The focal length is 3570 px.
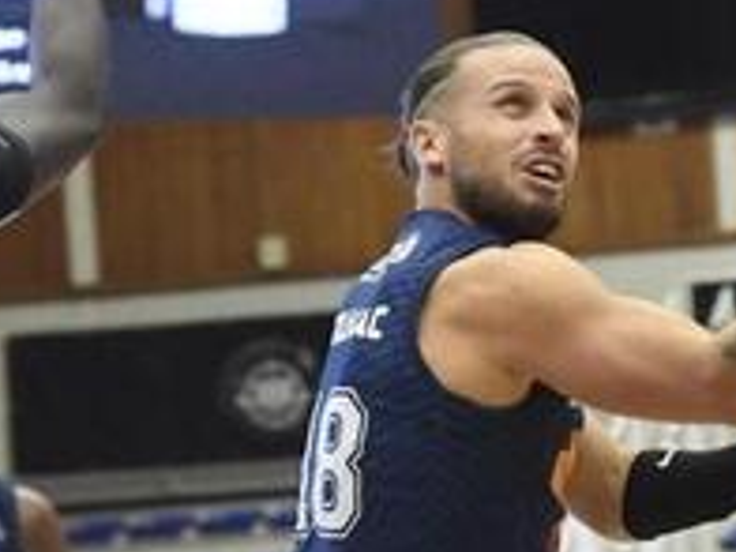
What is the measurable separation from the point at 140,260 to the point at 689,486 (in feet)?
72.4

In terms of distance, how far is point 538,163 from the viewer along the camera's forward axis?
4842 mm

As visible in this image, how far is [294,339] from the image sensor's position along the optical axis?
2607cm

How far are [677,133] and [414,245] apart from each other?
21.1 metres

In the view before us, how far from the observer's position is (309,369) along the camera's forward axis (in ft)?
85.5

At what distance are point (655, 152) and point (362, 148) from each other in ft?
7.40

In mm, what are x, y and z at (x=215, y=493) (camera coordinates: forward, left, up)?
(25911, 1105, -1583)

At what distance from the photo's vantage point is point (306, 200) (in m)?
26.9

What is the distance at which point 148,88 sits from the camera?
16.8 m

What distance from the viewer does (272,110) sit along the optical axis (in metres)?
17.1

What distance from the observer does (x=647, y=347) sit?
4.37 metres

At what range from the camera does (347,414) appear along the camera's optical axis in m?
4.77

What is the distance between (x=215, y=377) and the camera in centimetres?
2618

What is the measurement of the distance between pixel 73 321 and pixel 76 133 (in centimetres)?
2315

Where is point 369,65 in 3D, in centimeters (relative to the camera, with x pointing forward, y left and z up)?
(1735, -1, 102)

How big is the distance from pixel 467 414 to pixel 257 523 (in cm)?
2089

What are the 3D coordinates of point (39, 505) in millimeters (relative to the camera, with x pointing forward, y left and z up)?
(6814, 629, -438)
